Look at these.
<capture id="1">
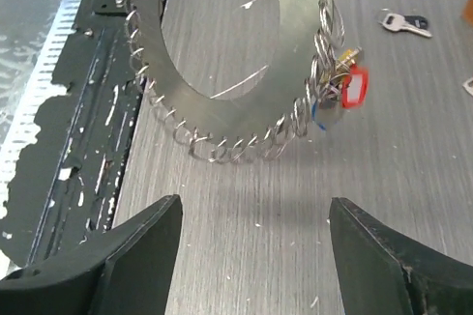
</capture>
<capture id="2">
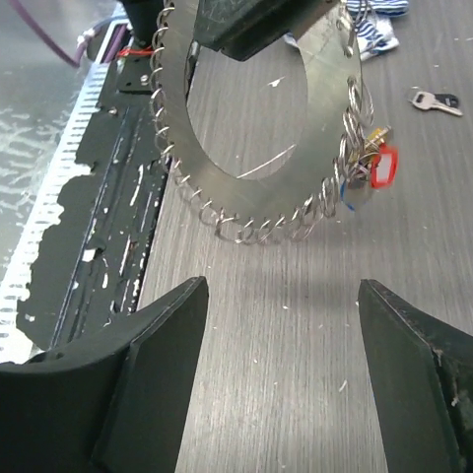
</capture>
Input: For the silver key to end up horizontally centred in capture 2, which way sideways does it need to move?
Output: Left
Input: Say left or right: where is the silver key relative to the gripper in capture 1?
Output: Right
